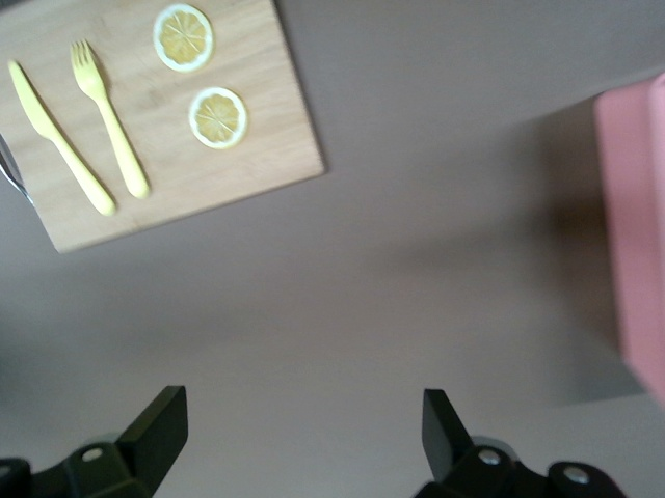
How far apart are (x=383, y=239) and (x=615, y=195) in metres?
0.223

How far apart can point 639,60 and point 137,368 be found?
640 mm

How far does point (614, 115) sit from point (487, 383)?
309mm

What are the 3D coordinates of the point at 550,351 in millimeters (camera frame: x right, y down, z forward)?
(244, 114, 453)

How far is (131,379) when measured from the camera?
0.521 meters

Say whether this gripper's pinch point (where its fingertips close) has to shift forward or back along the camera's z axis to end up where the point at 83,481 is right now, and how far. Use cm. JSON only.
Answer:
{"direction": "back", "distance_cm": 7.0}

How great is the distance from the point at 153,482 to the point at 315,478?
487 mm

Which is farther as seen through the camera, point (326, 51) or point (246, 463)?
point (246, 463)

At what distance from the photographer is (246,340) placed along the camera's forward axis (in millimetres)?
489

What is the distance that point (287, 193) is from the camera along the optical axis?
43.0 cm

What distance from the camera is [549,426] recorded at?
1.580 feet

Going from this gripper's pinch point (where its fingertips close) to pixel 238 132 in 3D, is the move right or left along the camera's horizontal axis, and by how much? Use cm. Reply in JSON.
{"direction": "left", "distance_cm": 8.7}

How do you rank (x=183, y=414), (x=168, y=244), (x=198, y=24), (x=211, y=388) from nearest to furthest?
(x=183, y=414), (x=198, y=24), (x=168, y=244), (x=211, y=388)

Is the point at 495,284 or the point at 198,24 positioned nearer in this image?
the point at 198,24

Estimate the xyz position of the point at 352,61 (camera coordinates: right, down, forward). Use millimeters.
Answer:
(17, -182, 385)

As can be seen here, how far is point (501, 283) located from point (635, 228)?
13.1 centimetres

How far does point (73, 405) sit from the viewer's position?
1.783ft

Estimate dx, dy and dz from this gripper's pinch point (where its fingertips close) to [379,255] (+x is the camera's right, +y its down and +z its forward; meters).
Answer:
(0.059, -0.054, 0.277)

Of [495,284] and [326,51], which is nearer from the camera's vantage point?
[326,51]

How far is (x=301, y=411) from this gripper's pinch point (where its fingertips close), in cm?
37.8

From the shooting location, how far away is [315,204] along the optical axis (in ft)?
1.414

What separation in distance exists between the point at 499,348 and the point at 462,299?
75mm

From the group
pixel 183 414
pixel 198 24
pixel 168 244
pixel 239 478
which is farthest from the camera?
pixel 239 478

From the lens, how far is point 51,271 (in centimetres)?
48.6

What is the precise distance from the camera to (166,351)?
0.504 meters

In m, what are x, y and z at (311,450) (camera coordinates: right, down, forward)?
(-0.032, 0.265, 0.529)

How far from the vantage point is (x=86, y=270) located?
1.577ft
